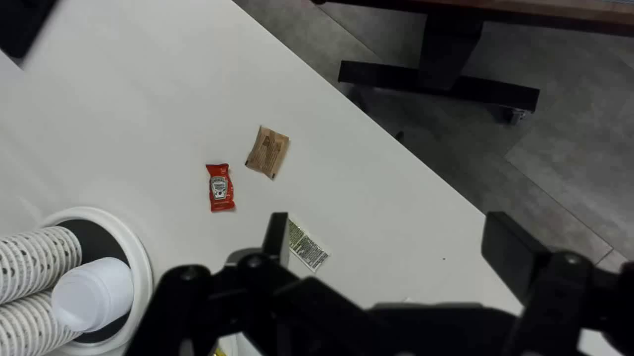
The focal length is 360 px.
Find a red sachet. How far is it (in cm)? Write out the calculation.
Pixel: (221, 187)
Endpoints: (218, 164), (223, 209)
Size in pixels = sqrt((223 - 218)**2 + (209 - 164)**2) = 45 px
Actual size ~ 6.7 cm
Depth = focal length * actual size / size in pixels = 360 * 6.7 / 45 = 53.6 cm
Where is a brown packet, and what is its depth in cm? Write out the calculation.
Pixel: (265, 158)
Endpoints: (259, 171), (276, 132)
Size in pixels = sqrt((276 - 259)**2 + (171 - 132)**2) = 43 px
Actual size ~ 6.0 cm
Depth = focal length * actual size / size in pixels = 360 * 6.0 / 43 = 50.2 cm
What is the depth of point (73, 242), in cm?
55.8
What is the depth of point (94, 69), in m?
0.580
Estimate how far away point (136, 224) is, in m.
0.570
